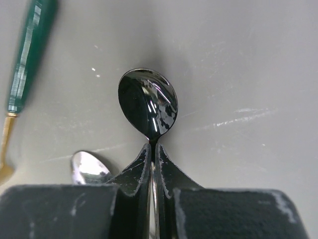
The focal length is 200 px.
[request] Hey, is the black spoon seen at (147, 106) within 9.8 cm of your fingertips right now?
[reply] Yes.
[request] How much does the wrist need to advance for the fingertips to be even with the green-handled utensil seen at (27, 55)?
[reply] 1.2 in.
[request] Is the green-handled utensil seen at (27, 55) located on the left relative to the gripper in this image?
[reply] Yes.
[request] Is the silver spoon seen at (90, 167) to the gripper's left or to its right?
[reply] Left.
